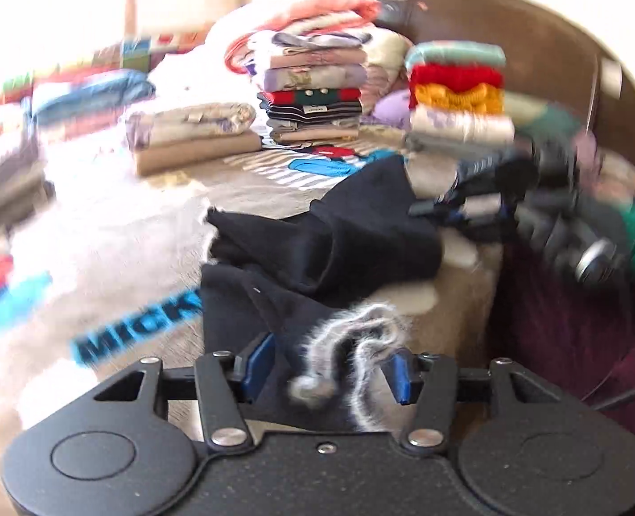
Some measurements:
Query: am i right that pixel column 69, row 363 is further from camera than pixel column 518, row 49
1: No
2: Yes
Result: 1
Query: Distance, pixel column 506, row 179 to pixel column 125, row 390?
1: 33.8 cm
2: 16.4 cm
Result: 1
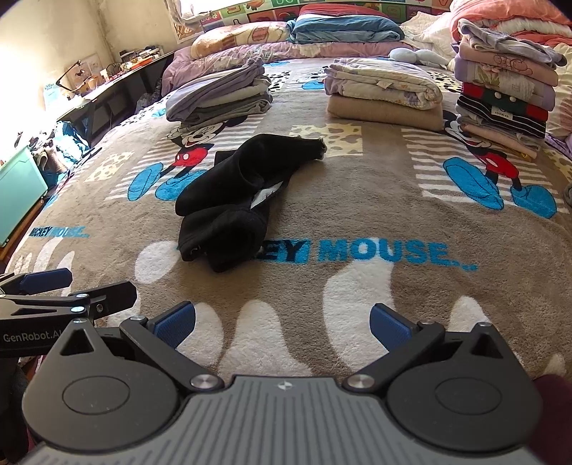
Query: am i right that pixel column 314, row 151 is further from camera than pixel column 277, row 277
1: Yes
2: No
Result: 1
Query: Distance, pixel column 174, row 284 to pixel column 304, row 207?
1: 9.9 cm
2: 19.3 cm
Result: 2
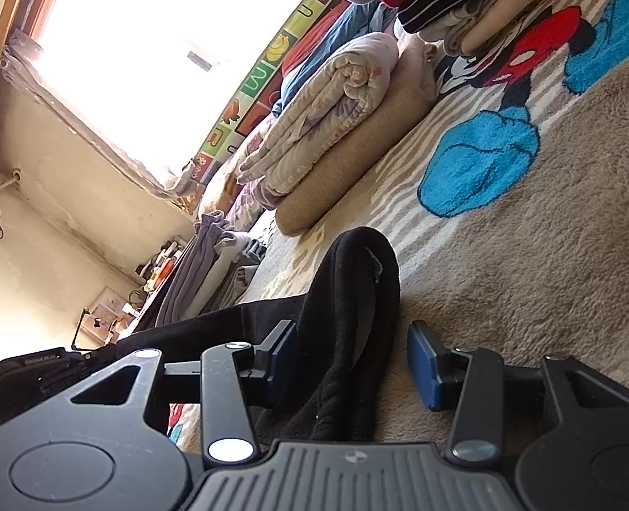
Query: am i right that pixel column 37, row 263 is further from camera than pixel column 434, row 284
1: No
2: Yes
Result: 2
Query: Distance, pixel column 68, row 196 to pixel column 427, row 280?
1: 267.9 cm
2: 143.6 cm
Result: 1
